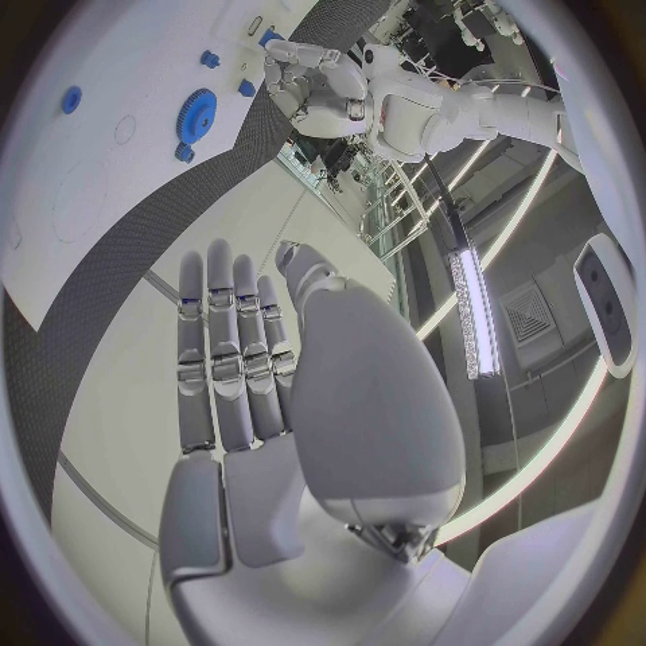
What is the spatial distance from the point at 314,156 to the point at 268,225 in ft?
3.363

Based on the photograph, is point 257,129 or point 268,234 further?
point 268,234

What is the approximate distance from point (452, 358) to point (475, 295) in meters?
1.966

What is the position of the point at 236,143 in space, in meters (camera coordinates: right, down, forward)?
(-0.168, -0.299, 0.289)

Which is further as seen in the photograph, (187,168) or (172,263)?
(172,263)

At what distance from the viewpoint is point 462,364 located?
1.821 meters

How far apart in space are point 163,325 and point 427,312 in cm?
300.5

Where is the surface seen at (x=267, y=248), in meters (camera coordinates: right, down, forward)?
(-0.359, -0.432, 1.253)

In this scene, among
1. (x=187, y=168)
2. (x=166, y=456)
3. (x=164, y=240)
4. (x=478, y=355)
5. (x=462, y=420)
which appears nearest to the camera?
(x=187, y=168)

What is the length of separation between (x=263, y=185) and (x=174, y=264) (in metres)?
0.750

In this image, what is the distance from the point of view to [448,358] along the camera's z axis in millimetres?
2030

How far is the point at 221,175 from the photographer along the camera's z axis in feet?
1.093

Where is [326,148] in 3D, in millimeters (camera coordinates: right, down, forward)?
(99, -1465, 1589)

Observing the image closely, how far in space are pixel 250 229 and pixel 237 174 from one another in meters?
0.815

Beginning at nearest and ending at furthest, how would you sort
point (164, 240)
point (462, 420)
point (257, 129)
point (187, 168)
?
point (187, 168) < point (164, 240) < point (257, 129) < point (462, 420)

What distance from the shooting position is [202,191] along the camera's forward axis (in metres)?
0.301

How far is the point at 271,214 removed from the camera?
121.6 centimetres

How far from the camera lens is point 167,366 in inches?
28.73

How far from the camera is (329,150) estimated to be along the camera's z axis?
161.4 cm

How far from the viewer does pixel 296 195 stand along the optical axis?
4.130ft

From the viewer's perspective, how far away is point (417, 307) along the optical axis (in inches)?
105.06

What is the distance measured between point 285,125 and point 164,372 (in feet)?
3.311

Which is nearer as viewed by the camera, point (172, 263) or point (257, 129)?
point (257, 129)
